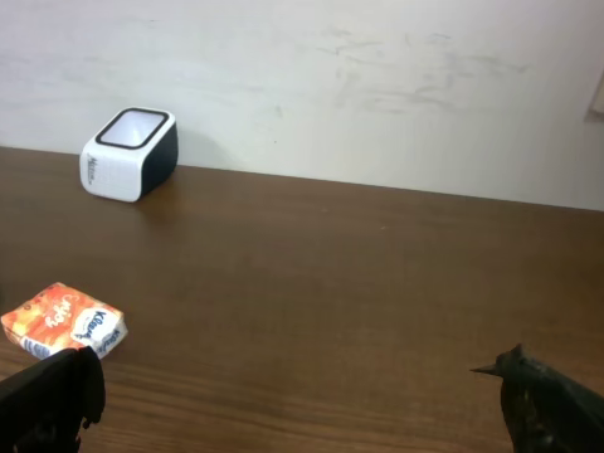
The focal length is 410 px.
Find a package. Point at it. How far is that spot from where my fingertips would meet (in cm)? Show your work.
Where the fingertips would meet: at (290, 375), depth ≈ 9.5 cm
Package: at (63, 320), depth ≈ 29.8 cm
Forward = object depth − fingertip depth = 29.8 − 9.5 = 20.3 cm
Right of the fingertips ≈ -16.7 cm
Down from the fingertips ≈ 3.5 cm
Total distance = √(forward² + right² + down²) = √(20.3² + (-16.7)² + 3.5²) = 26.5 cm
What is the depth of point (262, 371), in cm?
30.4
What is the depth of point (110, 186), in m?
0.515
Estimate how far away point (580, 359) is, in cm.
34.0
